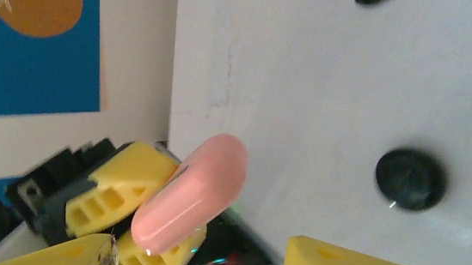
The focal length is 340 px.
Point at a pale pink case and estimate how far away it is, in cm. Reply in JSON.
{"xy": [205, 185], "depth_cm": 12.0}
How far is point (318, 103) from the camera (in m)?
0.340
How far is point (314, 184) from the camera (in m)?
0.352
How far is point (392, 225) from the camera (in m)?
0.278
